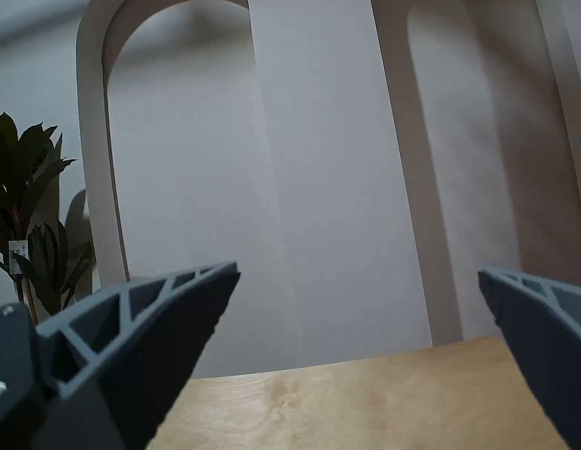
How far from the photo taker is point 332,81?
1360 mm

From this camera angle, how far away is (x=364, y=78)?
1.337 metres

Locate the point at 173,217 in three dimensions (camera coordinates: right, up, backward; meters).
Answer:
(-0.528, 0.026, -1.721)

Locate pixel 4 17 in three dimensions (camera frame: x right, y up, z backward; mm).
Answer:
(-1455, 964, -1598)

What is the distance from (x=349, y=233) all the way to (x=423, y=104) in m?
0.662

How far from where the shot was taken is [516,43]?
1.378 m

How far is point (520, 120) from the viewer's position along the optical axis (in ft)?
4.628

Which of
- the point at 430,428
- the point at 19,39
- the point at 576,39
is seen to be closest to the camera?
the point at 430,428

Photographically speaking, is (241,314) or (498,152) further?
(241,314)

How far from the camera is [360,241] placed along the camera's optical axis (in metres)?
1.400

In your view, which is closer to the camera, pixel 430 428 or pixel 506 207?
pixel 430 428

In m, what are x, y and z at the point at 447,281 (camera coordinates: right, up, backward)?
(0.662, -0.258, -1.528)

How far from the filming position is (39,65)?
5.163ft

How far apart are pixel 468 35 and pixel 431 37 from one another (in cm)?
17.3

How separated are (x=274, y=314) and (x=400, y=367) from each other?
45.76 inches

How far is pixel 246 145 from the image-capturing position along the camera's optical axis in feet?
5.341

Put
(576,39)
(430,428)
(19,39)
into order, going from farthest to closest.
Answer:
1. (19,39)
2. (576,39)
3. (430,428)

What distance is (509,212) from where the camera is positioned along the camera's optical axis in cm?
145.9

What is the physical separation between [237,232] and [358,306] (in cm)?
61.4

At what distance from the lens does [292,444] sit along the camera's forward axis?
17.20 inches

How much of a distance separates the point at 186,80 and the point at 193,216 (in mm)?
618

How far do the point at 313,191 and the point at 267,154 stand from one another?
0.326 m

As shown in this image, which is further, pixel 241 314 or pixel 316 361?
pixel 241 314
